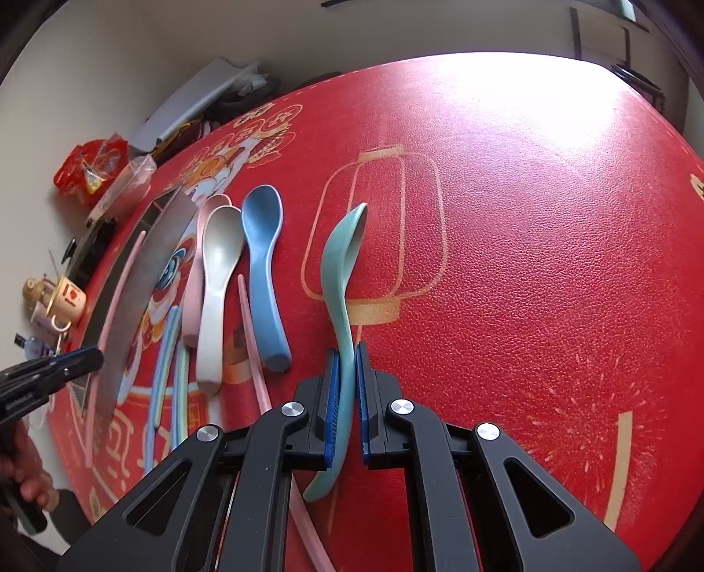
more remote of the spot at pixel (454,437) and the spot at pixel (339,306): the spot at pixel (339,306)
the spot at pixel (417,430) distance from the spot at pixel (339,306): 6.6 cm
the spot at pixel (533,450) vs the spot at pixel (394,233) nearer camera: the spot at pixel (533,450)
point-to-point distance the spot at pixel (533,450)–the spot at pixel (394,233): 13.5 cm
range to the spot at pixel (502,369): 10.0 cm
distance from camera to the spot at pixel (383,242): 15.6 cm
